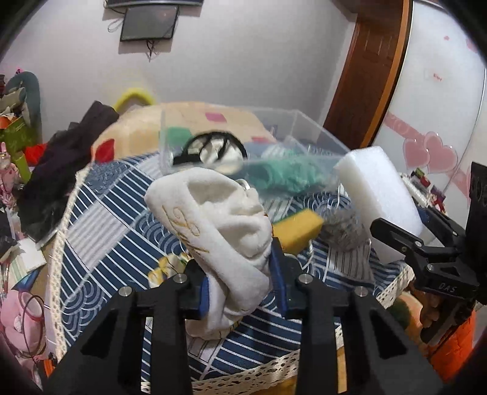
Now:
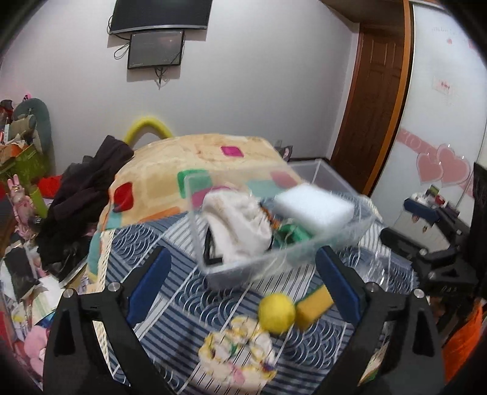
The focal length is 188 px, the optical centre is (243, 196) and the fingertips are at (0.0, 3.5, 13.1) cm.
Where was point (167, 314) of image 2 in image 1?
[125, 239]
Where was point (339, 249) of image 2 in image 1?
[316, 191]
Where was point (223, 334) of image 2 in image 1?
[180, 258]
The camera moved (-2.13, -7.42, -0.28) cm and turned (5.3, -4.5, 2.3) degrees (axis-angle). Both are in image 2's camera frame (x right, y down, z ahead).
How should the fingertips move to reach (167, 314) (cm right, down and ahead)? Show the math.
Same point in image 1: (125, 239)
Lens distortion: too large to triangulate
Estimated depth ≈ 18.0 cm
Right of the camera ≈ -9.2 cm
Down from the camera ≈ 14.3 cm
Offset = (right, down, depth) − fingertips = (-9.2, 14.3, 18.0) − (0.0, 3.5, 13.1) = (-9.2, 10.8, 4.9) cm
Is that point where the fingertips would close? no
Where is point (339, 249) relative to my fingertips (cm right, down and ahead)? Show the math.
Same point in image 1: (316, 191)
Lens distortion: too large to triangulate
Estimated depth ≈ 26.3 cm
Right of the camera ≈ 15.2 cm
Down from the camera ≈ 8.4 cm
Offset = (right, down, depth) − fingertips = (15.2, 8.4, 26.3) − (0.0, 3.5, 13.1) = (15.2, 4.9, 13.2) cm
Is that point where the fingertips would close? no
